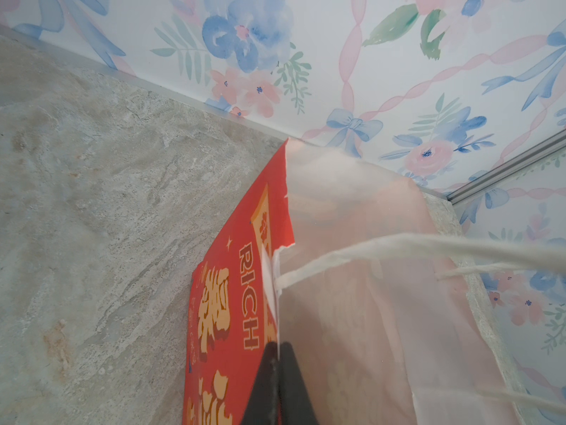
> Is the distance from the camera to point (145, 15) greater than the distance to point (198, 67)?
No
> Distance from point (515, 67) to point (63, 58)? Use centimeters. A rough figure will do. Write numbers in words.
Eighty-three centimetres
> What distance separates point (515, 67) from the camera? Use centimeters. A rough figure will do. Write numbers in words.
Forty-nine centimetres
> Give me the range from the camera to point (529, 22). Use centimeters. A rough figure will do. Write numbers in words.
Forty-two centimetres
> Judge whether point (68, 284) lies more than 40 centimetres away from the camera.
No
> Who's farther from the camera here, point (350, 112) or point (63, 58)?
Point (350, 112)
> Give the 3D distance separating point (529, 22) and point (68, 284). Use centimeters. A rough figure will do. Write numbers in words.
Seventy-nine centimetres
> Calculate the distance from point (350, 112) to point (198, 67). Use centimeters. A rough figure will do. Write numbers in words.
Thirty-three centimetres
